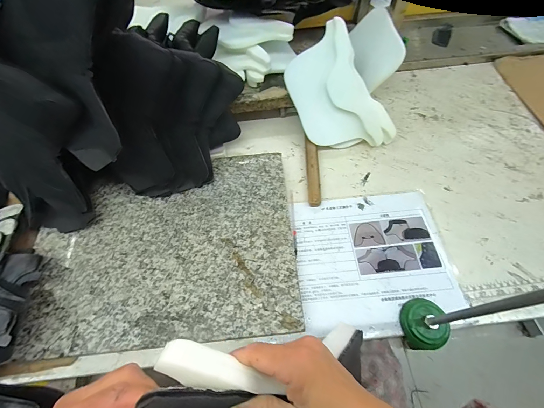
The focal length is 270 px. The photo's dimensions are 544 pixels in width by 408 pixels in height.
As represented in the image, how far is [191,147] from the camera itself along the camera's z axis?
0.428m

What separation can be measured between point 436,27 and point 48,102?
87.1 cm

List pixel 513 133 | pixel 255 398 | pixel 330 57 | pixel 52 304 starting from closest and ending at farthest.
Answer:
pixel 255 398 < pixel 52 304 < pixel 330 57 < pixel 513 133

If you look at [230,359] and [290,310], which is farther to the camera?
[290,310]

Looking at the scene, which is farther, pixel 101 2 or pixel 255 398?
pixel 101 2

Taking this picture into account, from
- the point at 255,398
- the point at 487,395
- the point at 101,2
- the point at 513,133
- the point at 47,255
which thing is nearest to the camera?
the point at 255,398

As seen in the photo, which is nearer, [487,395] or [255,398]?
[255,398]

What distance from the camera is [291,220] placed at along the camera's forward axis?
1.452 ft

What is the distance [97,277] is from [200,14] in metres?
0.574

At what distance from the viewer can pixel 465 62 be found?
61.4 centimetres

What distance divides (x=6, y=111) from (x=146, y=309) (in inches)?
11.82

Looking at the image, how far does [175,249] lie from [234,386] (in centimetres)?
24.5

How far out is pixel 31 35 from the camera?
0.295 metres

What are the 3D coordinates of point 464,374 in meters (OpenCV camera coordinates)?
(0.637, 0.566, 0.888)

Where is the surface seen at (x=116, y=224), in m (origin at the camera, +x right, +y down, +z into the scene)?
(-0.247, 0.032, 0.425)

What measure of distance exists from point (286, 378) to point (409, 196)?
1.229 feet

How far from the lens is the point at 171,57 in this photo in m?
0.354

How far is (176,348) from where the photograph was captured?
20.7 cm

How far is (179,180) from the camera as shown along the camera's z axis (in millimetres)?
438

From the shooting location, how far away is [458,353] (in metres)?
0.906

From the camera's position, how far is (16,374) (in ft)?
1.136

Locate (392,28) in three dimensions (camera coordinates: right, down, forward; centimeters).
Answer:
(22.9, -33.5, 51.0)

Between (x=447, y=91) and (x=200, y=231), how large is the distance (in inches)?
23.21
